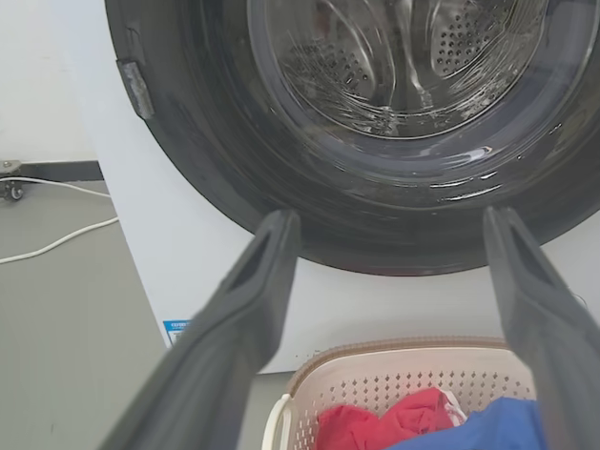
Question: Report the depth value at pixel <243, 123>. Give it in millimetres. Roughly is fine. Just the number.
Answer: 427

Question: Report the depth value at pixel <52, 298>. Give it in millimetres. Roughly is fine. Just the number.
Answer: 898

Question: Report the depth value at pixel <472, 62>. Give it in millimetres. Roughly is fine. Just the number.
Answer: 433

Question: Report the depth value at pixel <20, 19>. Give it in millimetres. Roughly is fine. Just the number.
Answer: 982

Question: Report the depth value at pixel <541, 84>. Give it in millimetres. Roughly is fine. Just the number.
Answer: 421

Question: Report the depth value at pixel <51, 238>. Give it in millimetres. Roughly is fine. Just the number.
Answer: 1041

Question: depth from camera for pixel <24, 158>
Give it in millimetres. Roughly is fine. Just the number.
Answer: 1176

